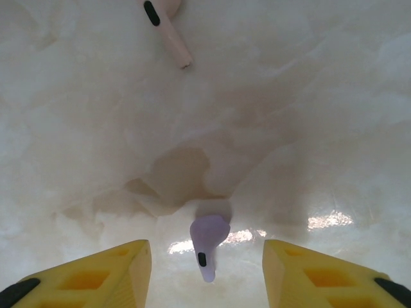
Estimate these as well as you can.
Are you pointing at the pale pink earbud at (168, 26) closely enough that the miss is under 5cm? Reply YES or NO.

NO

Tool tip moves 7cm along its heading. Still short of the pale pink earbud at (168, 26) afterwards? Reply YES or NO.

NO

